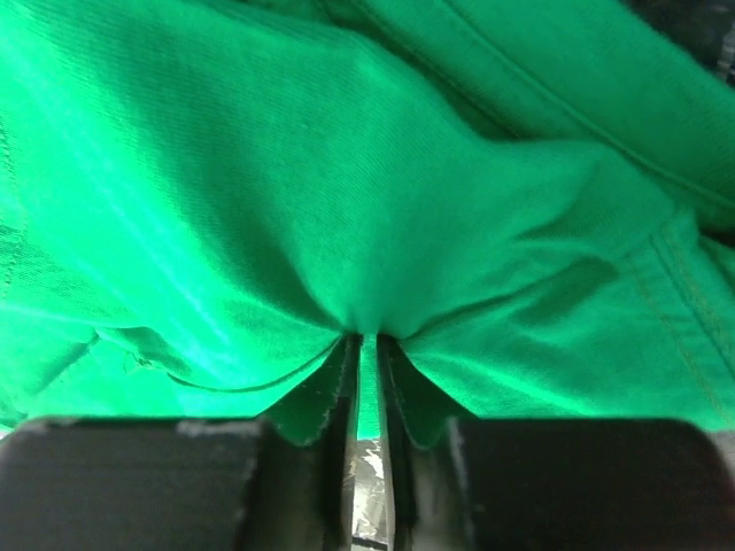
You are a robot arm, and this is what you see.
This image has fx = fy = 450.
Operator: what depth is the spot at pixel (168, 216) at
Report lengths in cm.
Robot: 9.8 cm.
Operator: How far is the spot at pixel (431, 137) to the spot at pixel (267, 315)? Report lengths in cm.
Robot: 6.9 cm.
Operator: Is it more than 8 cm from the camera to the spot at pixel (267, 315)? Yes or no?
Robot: Yes.
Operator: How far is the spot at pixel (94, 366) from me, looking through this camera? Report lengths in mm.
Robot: 198 mm.
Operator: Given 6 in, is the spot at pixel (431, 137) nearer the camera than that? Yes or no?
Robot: Yes.
